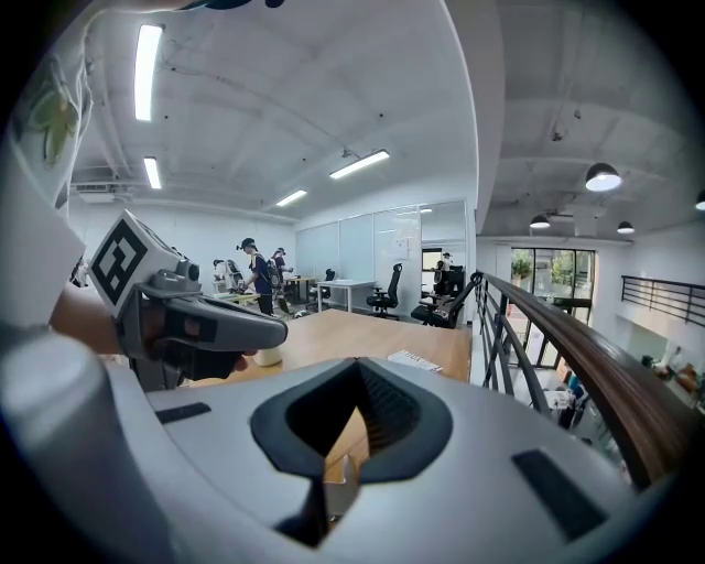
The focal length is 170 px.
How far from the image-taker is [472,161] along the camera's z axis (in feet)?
8.008

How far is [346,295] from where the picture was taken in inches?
152.43

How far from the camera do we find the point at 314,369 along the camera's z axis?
0.089 m

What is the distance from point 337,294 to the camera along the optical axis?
4006mm

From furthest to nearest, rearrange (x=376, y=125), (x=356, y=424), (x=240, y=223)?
(x=240, y=223), (x=376, y=125), (x=356, y=424)

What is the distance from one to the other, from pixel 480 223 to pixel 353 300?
3.413 metres

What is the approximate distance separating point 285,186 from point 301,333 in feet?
15.951

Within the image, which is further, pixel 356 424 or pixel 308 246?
pixel 308 246

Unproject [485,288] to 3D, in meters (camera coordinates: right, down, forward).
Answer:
(1.826, 0.163, 2.022)

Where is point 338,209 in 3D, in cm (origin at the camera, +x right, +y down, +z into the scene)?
(-54.9, -186.8, 436.6)

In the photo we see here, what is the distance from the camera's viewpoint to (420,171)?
3.082 metres

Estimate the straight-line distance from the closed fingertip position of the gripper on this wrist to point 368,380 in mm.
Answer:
23

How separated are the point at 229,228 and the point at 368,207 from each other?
395.2 centimetres

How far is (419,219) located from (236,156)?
4.323 m

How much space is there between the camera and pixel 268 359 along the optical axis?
51.3 centimetres

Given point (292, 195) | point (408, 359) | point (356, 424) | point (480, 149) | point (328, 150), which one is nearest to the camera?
point (356, 424)

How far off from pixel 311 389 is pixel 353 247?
4100 millimetres

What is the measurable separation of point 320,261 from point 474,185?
13.705ft

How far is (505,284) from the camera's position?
0.932 metres

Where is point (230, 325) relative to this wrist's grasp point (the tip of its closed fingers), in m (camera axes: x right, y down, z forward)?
(-0.093, -0.015, 0.000)

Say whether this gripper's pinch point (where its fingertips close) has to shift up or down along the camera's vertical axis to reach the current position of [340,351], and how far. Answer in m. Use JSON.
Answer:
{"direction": "down", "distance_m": 0.256}

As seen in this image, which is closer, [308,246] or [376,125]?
[376,125]

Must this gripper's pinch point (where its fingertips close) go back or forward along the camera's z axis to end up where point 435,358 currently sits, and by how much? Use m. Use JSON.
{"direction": "forward", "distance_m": 0.438}

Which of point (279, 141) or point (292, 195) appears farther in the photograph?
point (292, 195)

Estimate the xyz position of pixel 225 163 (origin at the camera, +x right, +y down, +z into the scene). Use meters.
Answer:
(-3.150, -2.681, 2.780)

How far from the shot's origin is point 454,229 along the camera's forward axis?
3.766 meters

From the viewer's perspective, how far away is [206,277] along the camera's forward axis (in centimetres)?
344.2
